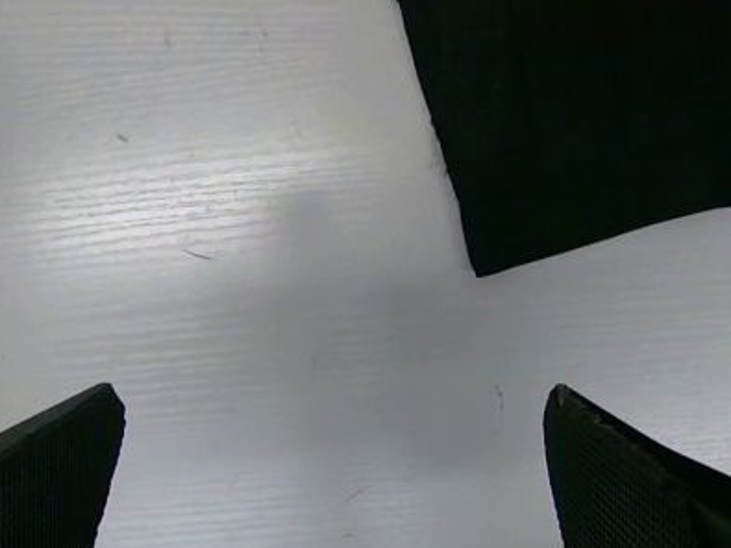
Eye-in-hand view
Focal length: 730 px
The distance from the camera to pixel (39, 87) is 300 mm.
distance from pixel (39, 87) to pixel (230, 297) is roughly 115 mm
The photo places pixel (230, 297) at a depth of 313 mm.
